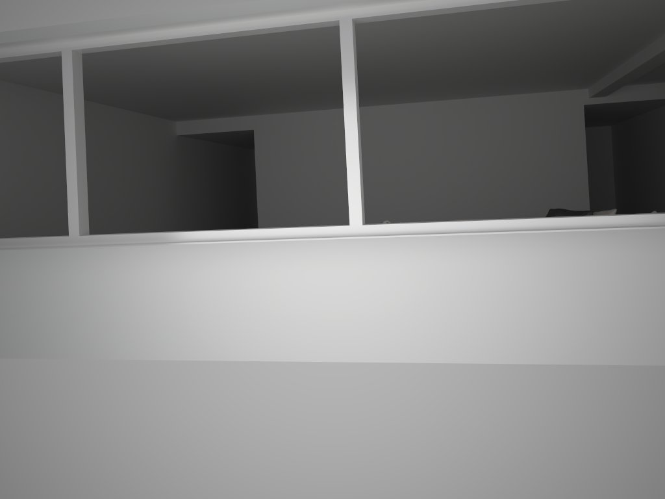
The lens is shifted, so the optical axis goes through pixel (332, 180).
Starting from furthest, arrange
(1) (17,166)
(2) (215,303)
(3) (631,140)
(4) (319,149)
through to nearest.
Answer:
(3) (631,140) → (4) (319,149) → (1) (17,166) → (2) (215,303)

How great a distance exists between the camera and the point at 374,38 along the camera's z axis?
16.8 feet

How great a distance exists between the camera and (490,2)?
3358mm

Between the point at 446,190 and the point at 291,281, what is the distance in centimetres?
549

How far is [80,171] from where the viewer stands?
394cm

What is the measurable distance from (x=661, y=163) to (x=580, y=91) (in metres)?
2.17

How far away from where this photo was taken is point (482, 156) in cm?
887

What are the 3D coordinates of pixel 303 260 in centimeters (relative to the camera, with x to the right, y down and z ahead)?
(-20, 54, 390)

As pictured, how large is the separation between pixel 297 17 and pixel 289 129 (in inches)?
233

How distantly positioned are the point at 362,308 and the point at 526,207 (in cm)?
566

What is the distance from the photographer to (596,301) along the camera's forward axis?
3519 millimetres

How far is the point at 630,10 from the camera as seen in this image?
465 cm

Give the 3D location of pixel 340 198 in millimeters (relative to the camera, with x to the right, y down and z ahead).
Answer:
(132, 287, 9315)

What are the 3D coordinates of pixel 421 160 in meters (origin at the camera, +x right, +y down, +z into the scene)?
(1.40, -0.33, 9.06)

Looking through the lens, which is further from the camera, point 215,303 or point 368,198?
point 368,198

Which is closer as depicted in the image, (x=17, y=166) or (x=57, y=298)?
(x=57, y=298)

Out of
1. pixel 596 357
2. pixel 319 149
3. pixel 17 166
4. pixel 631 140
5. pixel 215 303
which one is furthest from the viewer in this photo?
pixel 631 140

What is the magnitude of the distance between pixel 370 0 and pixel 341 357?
230cm

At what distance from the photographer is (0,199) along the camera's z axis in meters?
5.95

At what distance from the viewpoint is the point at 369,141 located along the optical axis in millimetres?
9225

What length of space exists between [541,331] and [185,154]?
7.82 metres

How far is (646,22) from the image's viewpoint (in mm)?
5051

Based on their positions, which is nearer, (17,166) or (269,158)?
(17,166)
